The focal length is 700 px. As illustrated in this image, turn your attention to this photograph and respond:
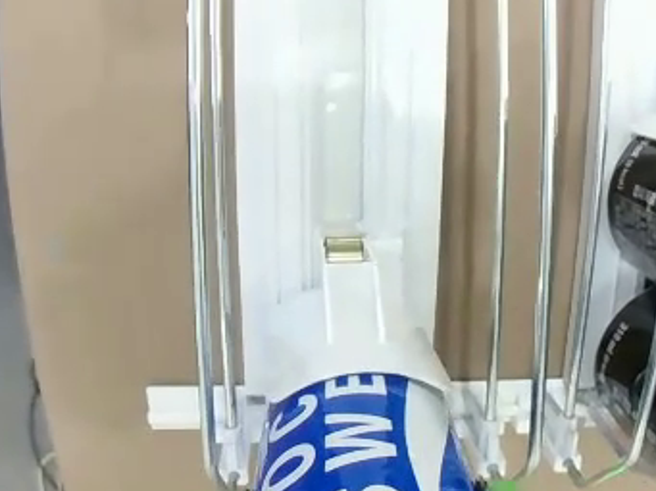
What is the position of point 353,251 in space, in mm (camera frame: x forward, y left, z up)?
(220, -8, -2)

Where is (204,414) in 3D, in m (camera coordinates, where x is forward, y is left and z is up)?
(0.237, 0.043, -0.059)

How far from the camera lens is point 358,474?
0.376ft

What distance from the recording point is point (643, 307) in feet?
0.71

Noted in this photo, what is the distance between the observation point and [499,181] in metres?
0.22

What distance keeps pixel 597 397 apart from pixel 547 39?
0.413 ft

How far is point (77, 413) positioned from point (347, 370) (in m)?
0.14

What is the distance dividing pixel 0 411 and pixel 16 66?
1202 millimetres

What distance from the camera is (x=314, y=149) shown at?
21.6 cm

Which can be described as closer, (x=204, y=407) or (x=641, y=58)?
(x=641, y=58)

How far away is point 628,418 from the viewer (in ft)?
0.68

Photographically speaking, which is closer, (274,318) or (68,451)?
(274,318)

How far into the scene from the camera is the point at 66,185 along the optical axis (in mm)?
224

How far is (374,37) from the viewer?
20.7cm

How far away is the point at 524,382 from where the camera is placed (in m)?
0.24

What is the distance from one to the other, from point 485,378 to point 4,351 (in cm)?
117.0

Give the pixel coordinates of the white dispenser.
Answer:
[322,122]
